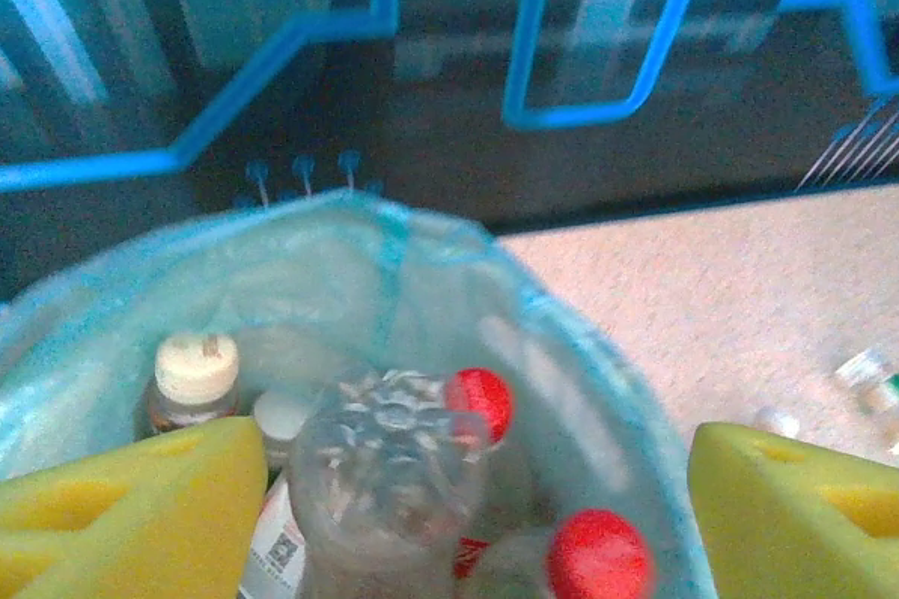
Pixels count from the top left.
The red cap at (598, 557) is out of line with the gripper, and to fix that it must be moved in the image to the left.
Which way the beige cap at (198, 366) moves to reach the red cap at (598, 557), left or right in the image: right.
